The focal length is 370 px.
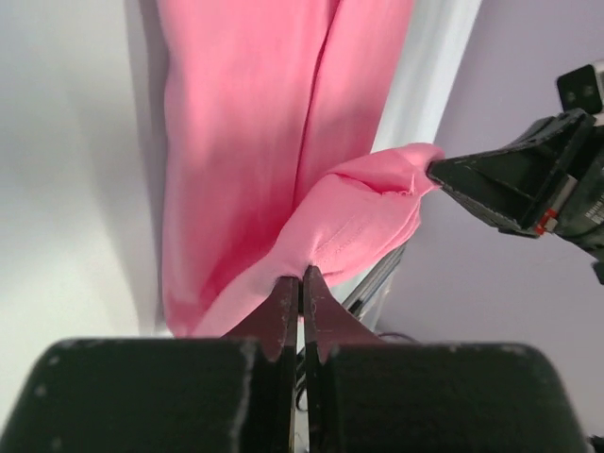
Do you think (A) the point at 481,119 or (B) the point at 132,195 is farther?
(A) the point at 481,119

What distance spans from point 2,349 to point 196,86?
125 mm

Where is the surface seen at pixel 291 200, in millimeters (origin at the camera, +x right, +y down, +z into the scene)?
(-9, -16, 259)

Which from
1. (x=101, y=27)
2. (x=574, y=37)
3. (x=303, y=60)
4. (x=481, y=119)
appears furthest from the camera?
(x=481, y=119)

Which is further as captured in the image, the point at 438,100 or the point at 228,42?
the point at 438,100

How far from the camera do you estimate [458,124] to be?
0.609 meters

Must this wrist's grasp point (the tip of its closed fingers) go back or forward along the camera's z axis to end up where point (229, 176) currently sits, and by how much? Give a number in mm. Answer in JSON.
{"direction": "forward", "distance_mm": 42}

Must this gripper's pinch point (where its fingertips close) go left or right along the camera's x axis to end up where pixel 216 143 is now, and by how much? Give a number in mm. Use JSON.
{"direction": "left", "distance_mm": 39}

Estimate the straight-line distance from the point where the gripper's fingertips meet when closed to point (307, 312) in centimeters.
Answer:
5.2

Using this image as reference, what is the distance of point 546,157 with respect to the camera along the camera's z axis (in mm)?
285

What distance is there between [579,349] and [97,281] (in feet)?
2.599

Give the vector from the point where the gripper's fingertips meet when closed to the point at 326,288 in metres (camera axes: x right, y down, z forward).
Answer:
(0.009, 0.003, -0.033)

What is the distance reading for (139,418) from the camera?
0.030 meters

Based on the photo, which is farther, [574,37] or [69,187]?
[574,37]

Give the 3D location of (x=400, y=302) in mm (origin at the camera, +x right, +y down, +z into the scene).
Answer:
(226, 184, 857)

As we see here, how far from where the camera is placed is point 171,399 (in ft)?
0.101

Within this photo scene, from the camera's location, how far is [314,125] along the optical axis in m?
0.239

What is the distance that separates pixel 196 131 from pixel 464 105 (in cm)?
55.0

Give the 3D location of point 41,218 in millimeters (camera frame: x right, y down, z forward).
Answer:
(-93, -2, 129)

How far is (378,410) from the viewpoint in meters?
0.030

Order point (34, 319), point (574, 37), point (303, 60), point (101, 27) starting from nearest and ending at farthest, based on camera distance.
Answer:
point (101, 27) → point (34, 319) → point (303, 60) → point (574, 37)

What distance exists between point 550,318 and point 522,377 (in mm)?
782

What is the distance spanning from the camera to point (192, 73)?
14.1cm

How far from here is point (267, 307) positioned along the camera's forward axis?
0.098 metres

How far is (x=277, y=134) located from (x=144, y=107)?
3.25 inches

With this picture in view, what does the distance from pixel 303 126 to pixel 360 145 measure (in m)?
0.093

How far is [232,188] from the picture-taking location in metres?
0.197
